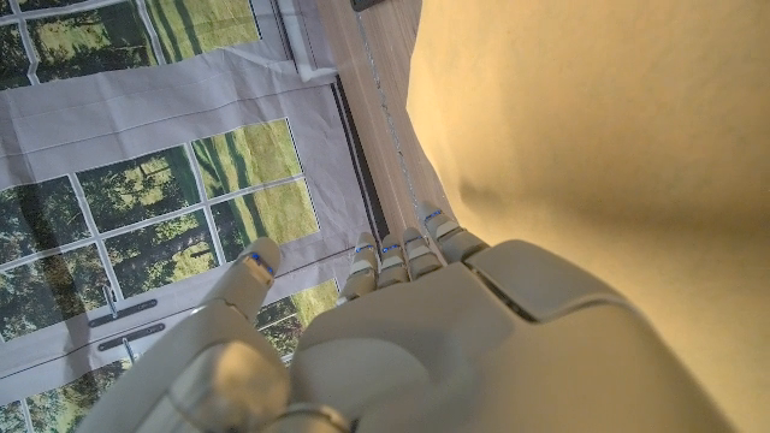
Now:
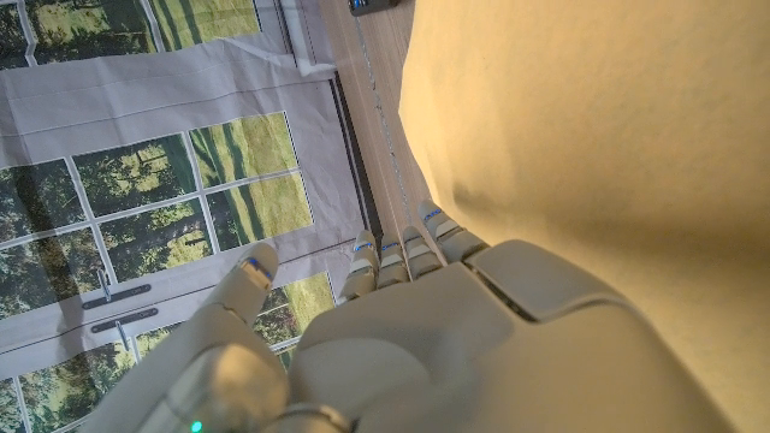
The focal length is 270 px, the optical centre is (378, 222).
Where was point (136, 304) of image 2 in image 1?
[143, 320]
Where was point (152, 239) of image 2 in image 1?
[157, 253]
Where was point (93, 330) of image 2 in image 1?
[100, 348]
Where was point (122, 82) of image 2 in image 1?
[123, 96]
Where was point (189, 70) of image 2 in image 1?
[190, 81]
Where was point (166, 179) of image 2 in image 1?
[170, 192]
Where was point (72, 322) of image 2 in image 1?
[79, 341]
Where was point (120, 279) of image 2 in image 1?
[127, 295]
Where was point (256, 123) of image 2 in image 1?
[259, 130]
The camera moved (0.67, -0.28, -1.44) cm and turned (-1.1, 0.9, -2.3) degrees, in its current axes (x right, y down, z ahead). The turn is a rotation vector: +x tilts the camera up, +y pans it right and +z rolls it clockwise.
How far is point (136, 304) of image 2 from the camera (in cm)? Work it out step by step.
Match in image 1: (143, 320)
Lens distortion: small
With the camera's turn undone = (143, 320) rotated by (1.1, -0.9, 2.3) degrees = (133, 306)
Disparity in x = 133 - 136 = -3 px, too small to triangulate
Depth ≈ 52.0 cm
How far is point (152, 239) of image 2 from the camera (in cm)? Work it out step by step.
Match in image 1: (157, 253)
Lens distortion: small
With the camera's turn undone = (157, 253) rotated by (1.1, -0.9, 2.3) degrees = (149, 239)
Disparity in x = 149 - 152 = -3 px, too small to triangulate
Depth ≈ 52.1 cm
